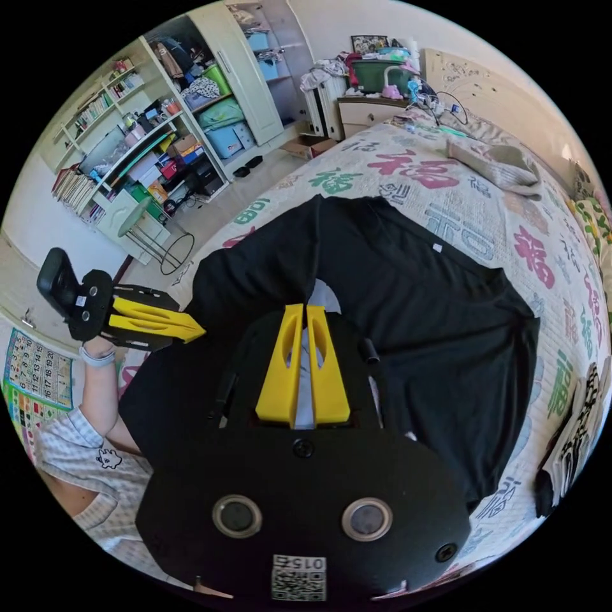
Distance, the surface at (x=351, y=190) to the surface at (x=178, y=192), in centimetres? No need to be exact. Around 212 centimetres.
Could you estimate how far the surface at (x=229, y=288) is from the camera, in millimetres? That's 234 millimetres.
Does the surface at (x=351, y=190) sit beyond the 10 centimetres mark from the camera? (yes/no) yes
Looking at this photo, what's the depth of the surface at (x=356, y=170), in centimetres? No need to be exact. Depth: 31 centimetres.
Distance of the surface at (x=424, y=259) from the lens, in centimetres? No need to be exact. 19 centimetres from the camera.
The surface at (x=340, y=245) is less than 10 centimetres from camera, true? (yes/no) no
